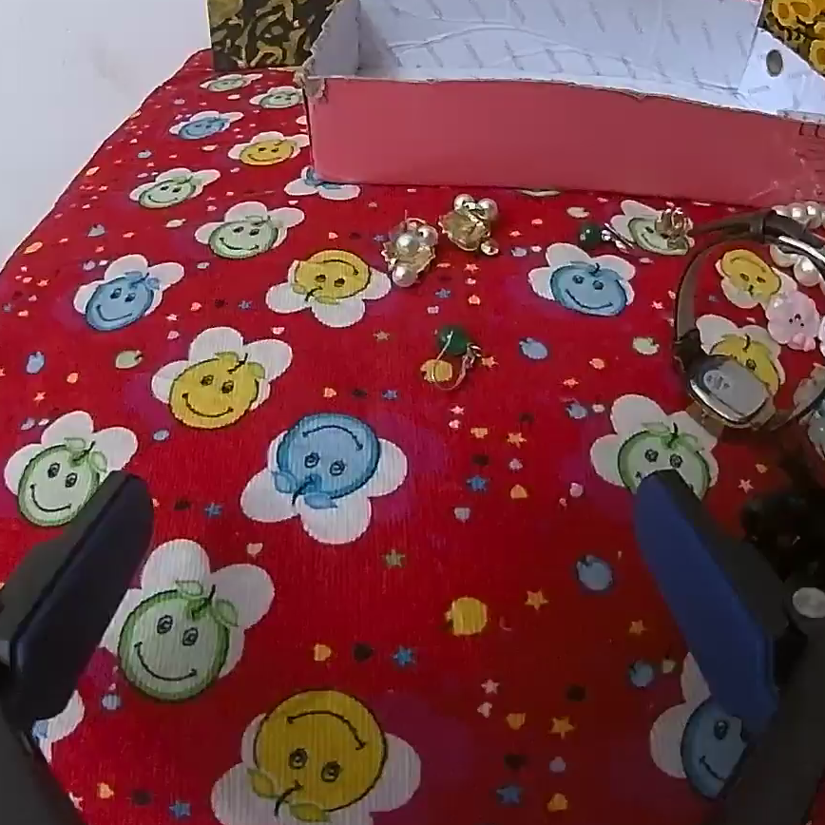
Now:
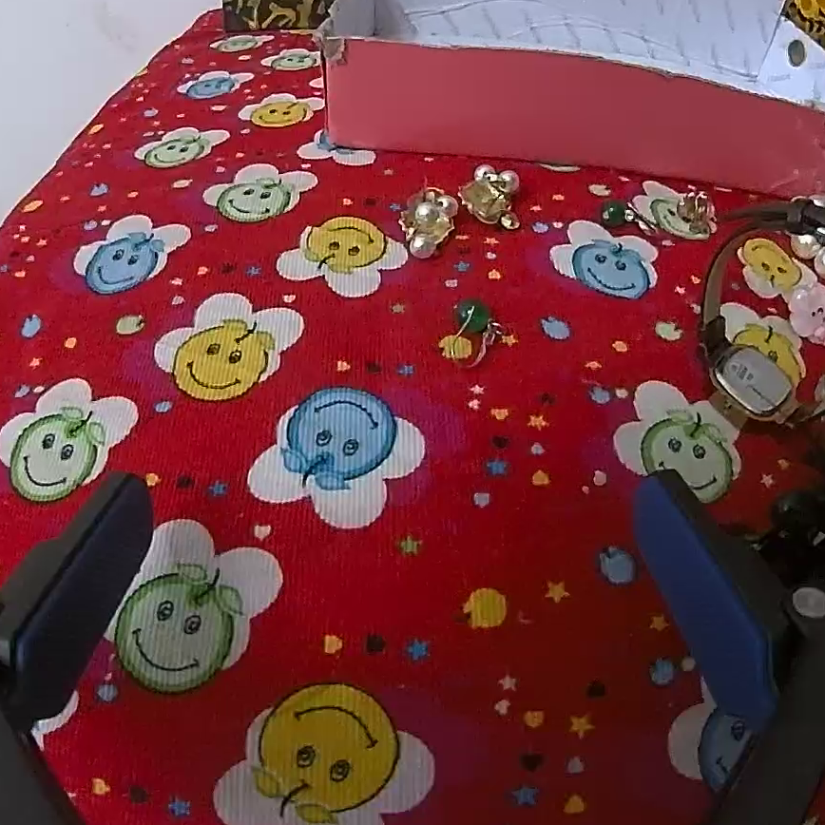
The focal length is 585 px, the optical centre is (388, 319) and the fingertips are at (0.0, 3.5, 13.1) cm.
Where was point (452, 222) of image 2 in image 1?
[433, 251]
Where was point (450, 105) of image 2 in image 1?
[431, 137]
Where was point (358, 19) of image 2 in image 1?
[342, 55]
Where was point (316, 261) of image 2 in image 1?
[303, 294]
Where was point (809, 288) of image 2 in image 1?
[786, 296]
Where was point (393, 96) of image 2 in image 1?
[374, 131]
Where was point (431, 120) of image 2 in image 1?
[412, 152]
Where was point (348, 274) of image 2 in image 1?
[334, 304]
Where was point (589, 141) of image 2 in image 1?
[567, 164]
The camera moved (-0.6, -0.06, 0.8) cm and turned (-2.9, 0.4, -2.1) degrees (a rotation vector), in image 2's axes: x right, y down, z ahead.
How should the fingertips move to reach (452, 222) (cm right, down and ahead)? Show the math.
In image 1: (433, 251)
Lens distortion: small
With the camera's turn undone = (433, 251) rotated by (2.9, -0.4, 2.1) degrees = (432, 222)
Parallax in x = 432 − 452 = -20 px
Pixels from centre = 432 − 388 = 44 px
Depth = (focal length × move right − pixels from centre × move ahead) / parallax = (585 × (-0.6) − 44 × 0.8) / (-20) = (-351 − 35.2) / (-20) = -386.2 / (-20) = 19.3 cm
Right of the camera = (x − centre x) × depth / focal length = (452 − 388) × 19.3 / 585 = 2.1 cm
Down from the camera = (y − centre y) × depth / focal length = (222 − 319) × 19.3 / 585 = -3.2 cm
Offset = (right, down, depth) − fingertips = (2.1, -3.2, 19.3) − (0.0, 3.5, 13.1) = (2.1, -6.7, 6.2) cm
Would the fingertips close on that exact spot? no
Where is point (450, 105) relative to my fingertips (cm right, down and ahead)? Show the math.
In image 1: (431, 137)
Lens distortion: too large to triangulate
Depth by eye ≈ 21.0 cm
Right of the camera ≈ 2.4 cm
Down from the camera ≈ -8.1 cm
Offset = (right, down, depth) − fingertips = (2.4, -8.1, 21.0) − (0.0, 3.5, 13.1) = (2.4, -11.6, 7.9) cm
Would the fingertips close on that exact spot? no
